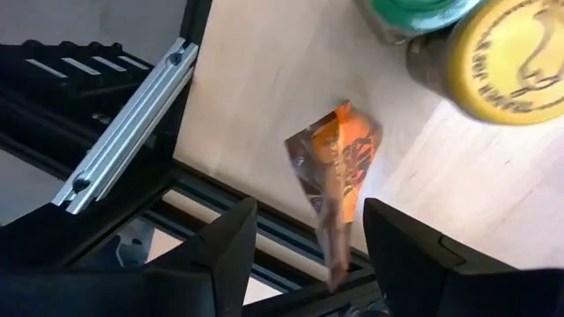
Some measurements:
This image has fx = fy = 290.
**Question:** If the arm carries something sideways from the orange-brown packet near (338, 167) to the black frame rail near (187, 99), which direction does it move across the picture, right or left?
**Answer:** left

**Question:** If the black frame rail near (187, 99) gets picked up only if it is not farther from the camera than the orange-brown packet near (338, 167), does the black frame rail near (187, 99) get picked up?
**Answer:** no

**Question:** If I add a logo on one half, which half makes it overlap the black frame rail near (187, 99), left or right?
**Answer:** left

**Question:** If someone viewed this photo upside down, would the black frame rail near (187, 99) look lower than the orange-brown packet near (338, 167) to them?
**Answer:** yes

